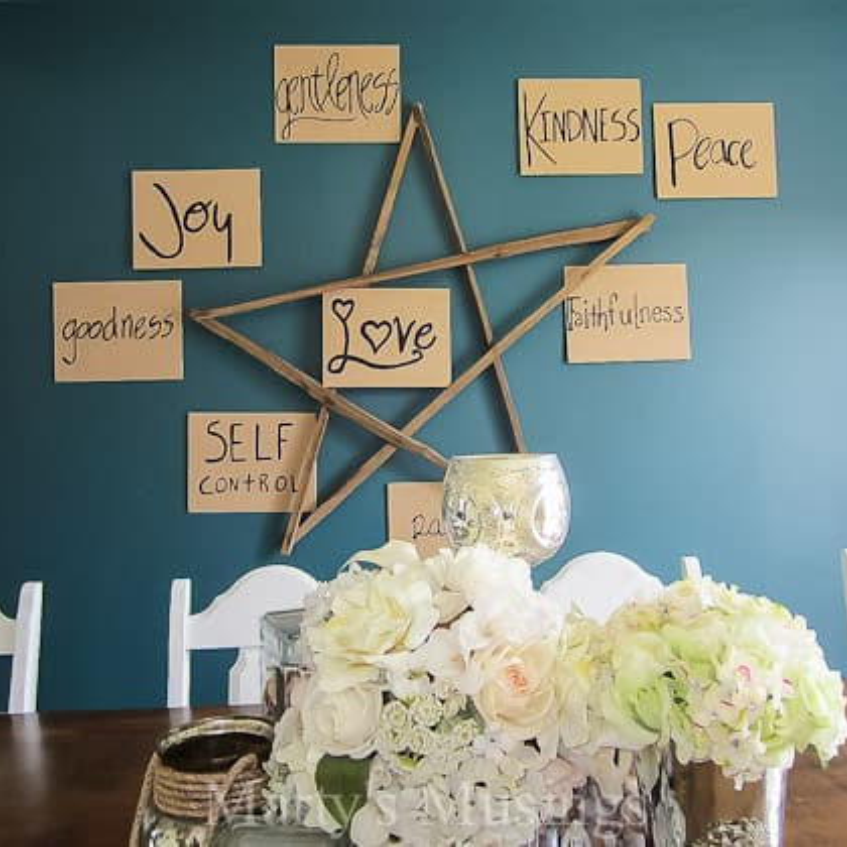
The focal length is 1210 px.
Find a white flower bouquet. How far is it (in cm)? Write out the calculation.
Position in the image: (708, 680)
Edge pixels: (577, 658), (845, 702)
Span in pixels = √((845 - 577)² + (702 - 658)²) = 272 px
Actual span ≈ 25.3 cm
Depth = focal length × actual span / span in pixels = 1210 × 25.3 / 272 = 112.5 cm
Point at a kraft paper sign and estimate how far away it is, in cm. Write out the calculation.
Position in the image: (628, 313)
Edge pixels: (565, 323), (688, 305)
Span in pixels = √((688 - 565)² + (323 - 305)²) = 124 px
Actual span ≈ 28.2 cm
Depth = focal length × actual span / span in pixels = 1210 × 28.2 / 124 = 275.2 cm
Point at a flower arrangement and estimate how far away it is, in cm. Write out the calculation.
Position in the image: (527, 696)
Edge pixels: (277, 724), (837, 676)
Span in pixels = √((837 - 277)² + (724 - 676)²) = 562 px
Actual span ≈ 53.4 cm
Depth = focal length × actual span / span in pixels = 1210 × 53.4 / 562 = 115.0 cm
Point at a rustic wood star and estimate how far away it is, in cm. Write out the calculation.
Position in the image: (418, 269)
Edge pixels: (285, 535), (652, 216)
Span in pixels = √((652 - 285)² + (535 - 216)²) = 486 px
Actual span ≈ 107.2 cm
Depth = focal length × actual span / span in pixels = 1210 × 107.2 / 486 = 266.9 cm
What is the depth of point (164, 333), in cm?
268.5
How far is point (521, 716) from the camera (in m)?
1.137
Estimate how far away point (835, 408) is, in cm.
277.5
